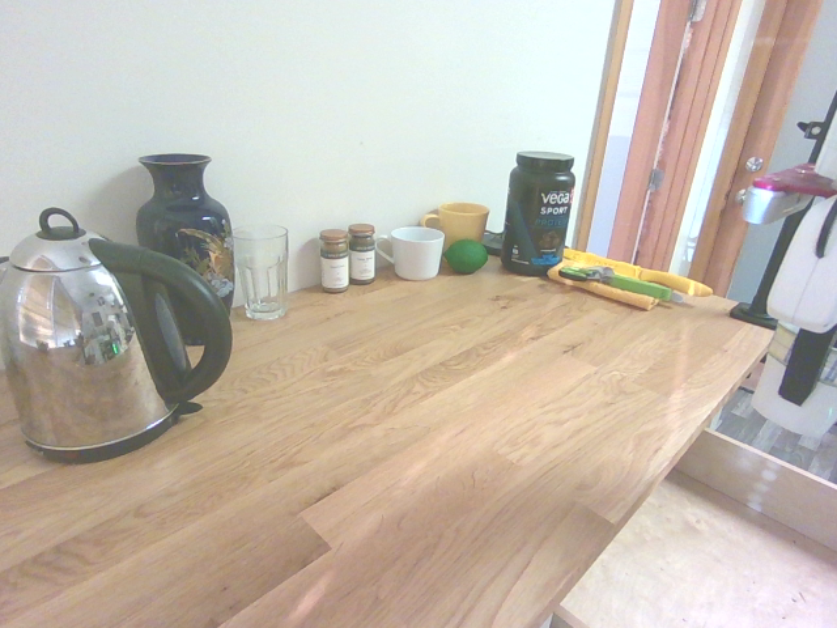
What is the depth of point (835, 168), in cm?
33.1
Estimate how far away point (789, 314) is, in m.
0.319
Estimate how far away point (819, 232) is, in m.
0.300
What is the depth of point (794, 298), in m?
0.314
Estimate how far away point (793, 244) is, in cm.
31.0
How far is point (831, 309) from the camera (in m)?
0.302
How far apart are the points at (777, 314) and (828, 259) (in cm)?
4.4
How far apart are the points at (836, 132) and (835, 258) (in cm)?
9.7
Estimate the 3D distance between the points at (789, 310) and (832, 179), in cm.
9.5
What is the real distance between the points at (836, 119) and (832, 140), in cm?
1.3
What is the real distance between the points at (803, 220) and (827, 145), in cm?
7.6
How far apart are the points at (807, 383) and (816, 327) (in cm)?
12.2
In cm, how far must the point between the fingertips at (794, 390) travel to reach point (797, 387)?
1.1
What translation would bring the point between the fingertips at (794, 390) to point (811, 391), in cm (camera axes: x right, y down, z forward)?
0.3, -0.1, -1.4
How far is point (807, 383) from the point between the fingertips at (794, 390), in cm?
2.0
